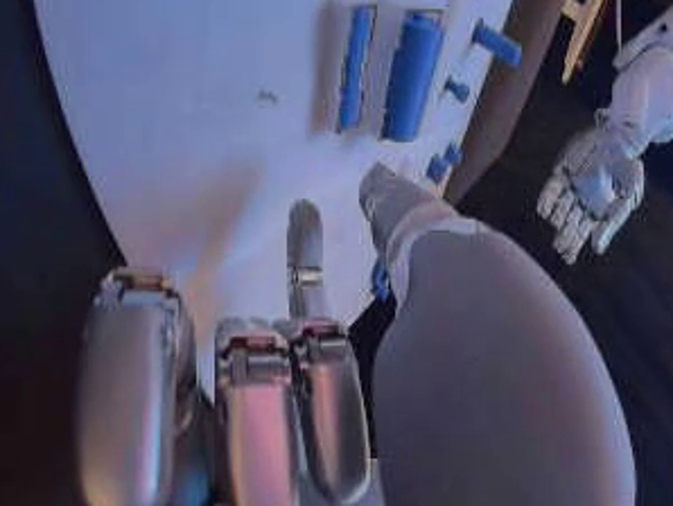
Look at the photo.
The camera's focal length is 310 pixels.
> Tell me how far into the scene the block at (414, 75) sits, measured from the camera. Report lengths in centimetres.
15.8 cm.
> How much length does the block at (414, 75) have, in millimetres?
66 mm.
